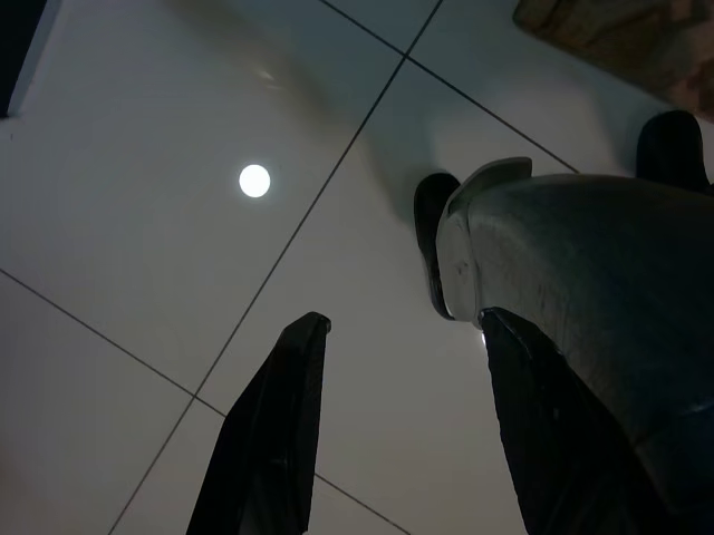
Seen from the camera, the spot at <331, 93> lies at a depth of 57.9 centimeters.
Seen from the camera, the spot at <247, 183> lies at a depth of 61.2 centimeters.
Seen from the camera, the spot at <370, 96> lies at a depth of 57.5 centimeters.
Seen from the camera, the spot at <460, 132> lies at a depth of 57.5 centimeters.
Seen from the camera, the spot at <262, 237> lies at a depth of 62.5 centimeters.
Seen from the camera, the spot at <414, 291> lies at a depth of 62.0 centimeters.
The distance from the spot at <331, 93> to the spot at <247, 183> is 16.5 centimeters.
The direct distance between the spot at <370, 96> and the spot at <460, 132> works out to 12.3 centimeters.
